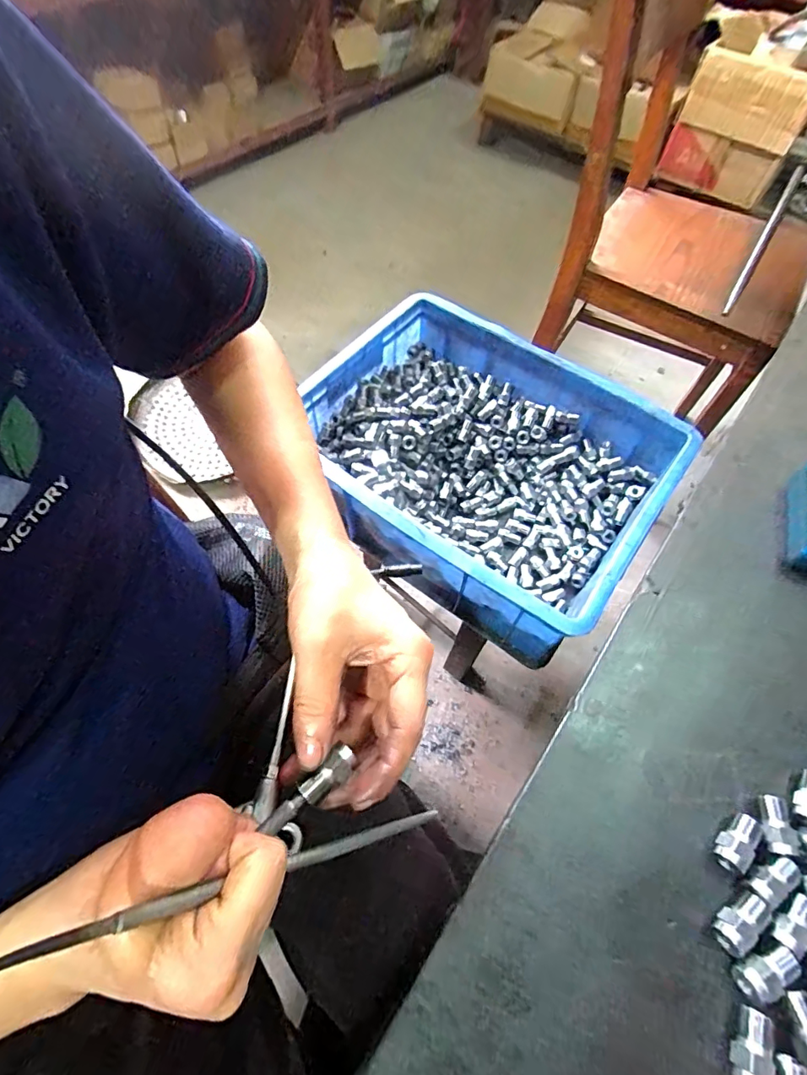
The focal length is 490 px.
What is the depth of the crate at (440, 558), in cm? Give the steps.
Endpoints: (307, 377), (629, 566)
Actual span ≈ 44.9 cm
Span in the image = √((629 - 307)² + (566 - 377)²) = 373 px
Depth = focal length · actual span / span in the image = 490 · 44.9 / 373 = 59.0 cm
